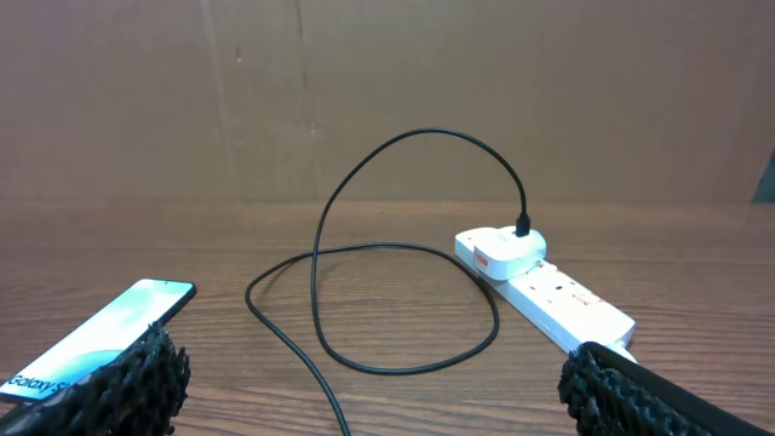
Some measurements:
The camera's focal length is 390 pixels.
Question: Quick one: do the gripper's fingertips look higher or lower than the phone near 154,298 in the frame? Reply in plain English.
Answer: The gripper's fingertips are lower in the frame.

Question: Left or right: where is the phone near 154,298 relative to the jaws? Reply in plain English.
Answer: Left, as far as I can tell.

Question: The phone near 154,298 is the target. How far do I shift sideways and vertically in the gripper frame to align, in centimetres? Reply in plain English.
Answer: Move 24.2 cm to the left and 17.6 cm down.

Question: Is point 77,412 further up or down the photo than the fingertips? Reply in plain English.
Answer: In the photo, point 77,412 appears further down.

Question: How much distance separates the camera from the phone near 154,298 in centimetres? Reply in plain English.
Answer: 40.7 cm from the camera.

